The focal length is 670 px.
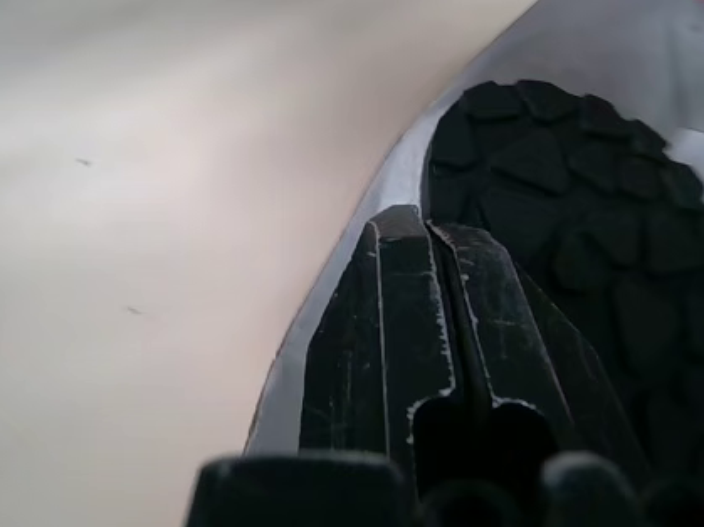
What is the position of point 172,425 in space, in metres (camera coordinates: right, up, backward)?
(-0.048, -0.043, -0.184)

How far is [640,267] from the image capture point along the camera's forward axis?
0.112 metres

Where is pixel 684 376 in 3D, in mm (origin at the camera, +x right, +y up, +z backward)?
(52, -18, -104)

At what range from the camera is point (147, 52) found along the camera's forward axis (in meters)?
0.212

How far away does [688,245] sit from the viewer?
11.4cm

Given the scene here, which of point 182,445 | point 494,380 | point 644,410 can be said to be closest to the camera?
point 494,380

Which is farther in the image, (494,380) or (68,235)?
(68,235)

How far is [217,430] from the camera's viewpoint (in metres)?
0.182

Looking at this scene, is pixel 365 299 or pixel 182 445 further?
pixel 182 445

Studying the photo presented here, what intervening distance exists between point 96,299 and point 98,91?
0.068m

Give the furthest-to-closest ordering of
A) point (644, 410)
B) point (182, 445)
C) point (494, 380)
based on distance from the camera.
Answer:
1. point (182, 445)
2. point (644, 410)
3. point (494, 380)

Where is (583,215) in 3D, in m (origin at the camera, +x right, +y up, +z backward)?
(0.041, 0.008, -0.116)

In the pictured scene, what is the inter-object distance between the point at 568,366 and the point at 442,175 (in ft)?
0.187

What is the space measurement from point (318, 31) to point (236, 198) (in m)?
0.059

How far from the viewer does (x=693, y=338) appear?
10.7 cm

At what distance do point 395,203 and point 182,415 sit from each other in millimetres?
101

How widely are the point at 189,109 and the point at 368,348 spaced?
157 millimetres

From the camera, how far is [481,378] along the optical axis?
6.4cm

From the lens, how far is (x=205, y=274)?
192 millimetres

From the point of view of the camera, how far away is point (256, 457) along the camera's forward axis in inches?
2.06

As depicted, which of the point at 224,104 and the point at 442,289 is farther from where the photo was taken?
the point at 224,104

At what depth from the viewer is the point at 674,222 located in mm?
116

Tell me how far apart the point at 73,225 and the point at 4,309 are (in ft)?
0.103
